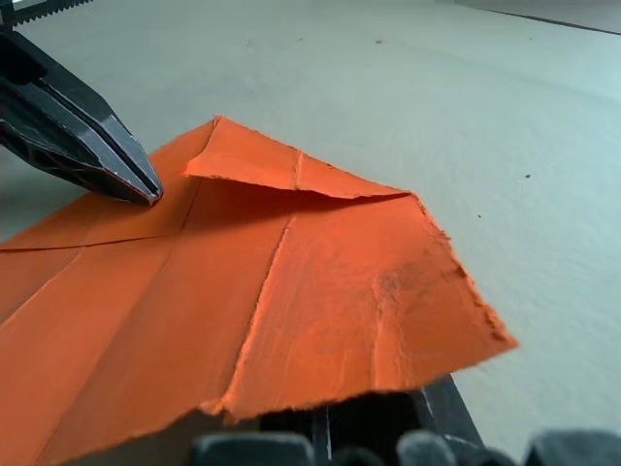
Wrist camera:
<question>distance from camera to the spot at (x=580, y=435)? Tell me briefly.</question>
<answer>0.042 m or so.</answer>
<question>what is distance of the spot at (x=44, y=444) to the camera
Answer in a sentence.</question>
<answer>It's 0.084 m away.</answer>
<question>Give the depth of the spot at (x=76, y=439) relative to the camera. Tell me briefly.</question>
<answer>Looks like 0.082 m.</answer>
